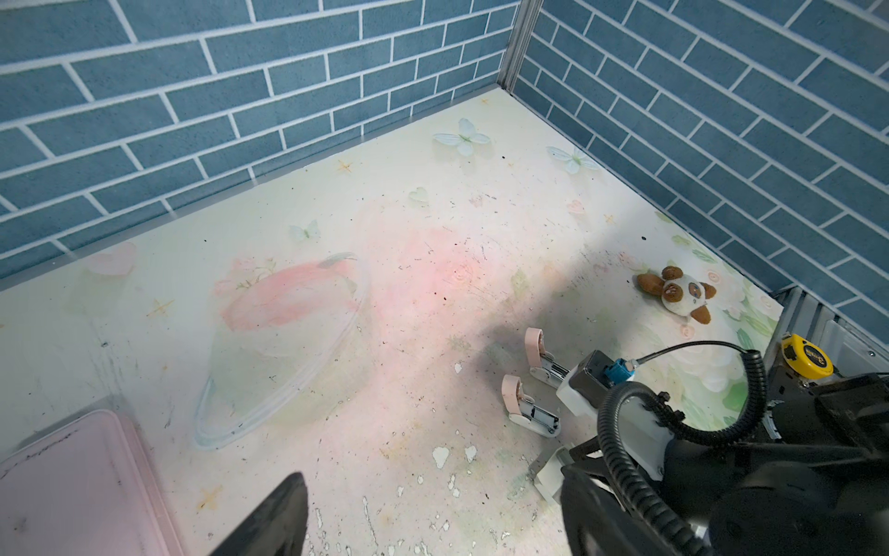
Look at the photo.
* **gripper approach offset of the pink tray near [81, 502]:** 11 cm.
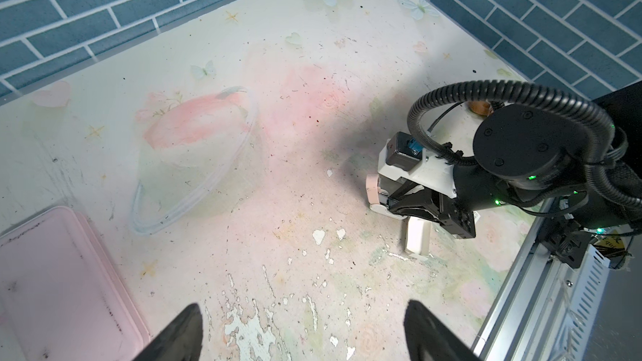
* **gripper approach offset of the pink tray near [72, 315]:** 11 cm.
